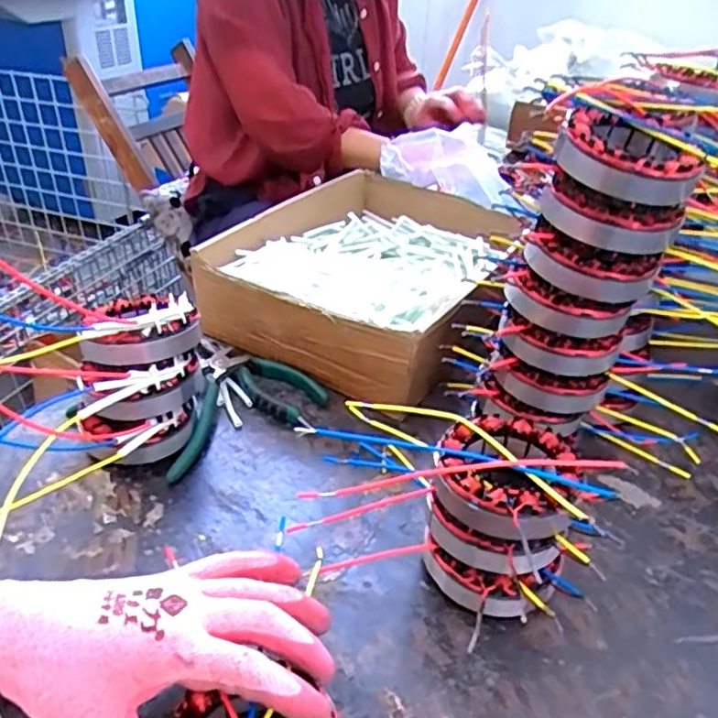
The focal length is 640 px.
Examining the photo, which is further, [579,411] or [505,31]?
[505,31]

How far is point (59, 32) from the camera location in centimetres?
161.6

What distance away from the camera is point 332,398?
0.549 m

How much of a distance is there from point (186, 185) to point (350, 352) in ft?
2.405

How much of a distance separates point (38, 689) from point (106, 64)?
6.190 ft

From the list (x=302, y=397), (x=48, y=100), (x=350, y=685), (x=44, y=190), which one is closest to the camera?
(x=350, y=685)

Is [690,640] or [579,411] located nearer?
[690,640]

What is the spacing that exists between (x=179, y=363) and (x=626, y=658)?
13.86 inches

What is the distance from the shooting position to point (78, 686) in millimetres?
278

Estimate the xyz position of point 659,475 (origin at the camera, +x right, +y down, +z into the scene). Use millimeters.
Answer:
(244, 95, 516)

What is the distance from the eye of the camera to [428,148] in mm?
796

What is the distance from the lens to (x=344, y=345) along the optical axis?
0.523 metres

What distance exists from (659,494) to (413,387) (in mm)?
210

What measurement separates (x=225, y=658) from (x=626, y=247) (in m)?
0.323

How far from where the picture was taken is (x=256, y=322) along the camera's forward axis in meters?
0.573

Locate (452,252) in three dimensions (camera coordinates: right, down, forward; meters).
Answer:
(0.109, -0.124, 0.739)

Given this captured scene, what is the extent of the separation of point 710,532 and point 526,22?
5.497ft

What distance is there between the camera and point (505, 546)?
1.198 feet

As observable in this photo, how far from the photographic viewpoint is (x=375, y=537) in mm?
447

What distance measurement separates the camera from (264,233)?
644 millimetres

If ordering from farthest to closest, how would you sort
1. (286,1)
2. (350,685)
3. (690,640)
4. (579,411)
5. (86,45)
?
(86,45)
(286,1)
(579,411)
(690,640)
(350,685)

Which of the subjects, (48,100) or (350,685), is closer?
(350,685)

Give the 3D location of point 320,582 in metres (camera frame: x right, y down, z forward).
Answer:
(-0.025, 0.144, 0.411)
